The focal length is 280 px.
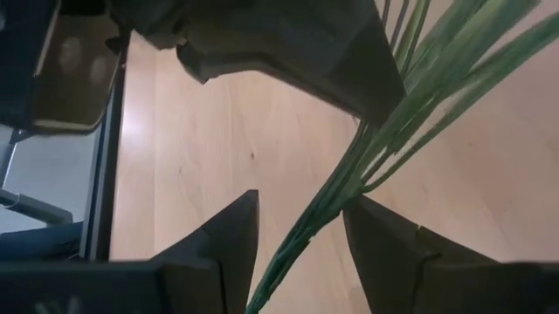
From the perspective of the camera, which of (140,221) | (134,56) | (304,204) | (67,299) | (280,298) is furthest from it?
(134,56)

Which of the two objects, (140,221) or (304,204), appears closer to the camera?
(304,204)

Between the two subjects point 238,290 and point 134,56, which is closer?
point 238,290

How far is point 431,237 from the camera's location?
68 mm

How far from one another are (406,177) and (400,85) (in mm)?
105

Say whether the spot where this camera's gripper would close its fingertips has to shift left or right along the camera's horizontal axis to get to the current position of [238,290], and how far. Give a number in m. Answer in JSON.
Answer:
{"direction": "left", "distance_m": 0.021}

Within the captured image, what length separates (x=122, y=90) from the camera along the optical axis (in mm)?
329

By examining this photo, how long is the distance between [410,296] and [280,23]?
0.259 ft

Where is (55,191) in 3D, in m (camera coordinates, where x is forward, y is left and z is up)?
(1.330, 1.064, -0.173)

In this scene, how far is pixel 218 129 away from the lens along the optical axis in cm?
25.6

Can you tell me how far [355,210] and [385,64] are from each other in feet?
0.16

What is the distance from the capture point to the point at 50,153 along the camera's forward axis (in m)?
1.48

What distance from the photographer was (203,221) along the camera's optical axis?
0.728 ft

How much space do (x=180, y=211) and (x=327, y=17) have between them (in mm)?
197

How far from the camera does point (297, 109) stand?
238mm

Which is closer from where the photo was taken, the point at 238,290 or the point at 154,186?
the point at 238,290

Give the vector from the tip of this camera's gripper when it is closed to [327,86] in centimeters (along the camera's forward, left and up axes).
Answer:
(-1.5, -0.6, 4.1)

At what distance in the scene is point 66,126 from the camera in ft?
0.30

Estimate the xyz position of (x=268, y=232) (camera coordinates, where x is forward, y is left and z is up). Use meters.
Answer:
(0.202, 0.008, -0.055)

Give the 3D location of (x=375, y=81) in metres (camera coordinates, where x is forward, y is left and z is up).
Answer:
(0.096, -0.033, 0.025)

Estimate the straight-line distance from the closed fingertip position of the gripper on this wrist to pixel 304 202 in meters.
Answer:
0.10

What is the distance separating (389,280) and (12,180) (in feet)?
6.54

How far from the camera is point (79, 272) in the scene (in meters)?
0.03

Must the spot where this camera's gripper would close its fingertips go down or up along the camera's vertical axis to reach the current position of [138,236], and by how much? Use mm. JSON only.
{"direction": "down", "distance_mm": 50}

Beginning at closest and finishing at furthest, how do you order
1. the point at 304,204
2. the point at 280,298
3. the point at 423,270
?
the point at 423,270 < the point at 280,298 < the point at 304,204

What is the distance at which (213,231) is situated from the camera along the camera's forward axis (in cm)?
6.9

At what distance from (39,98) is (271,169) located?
6.21 inches
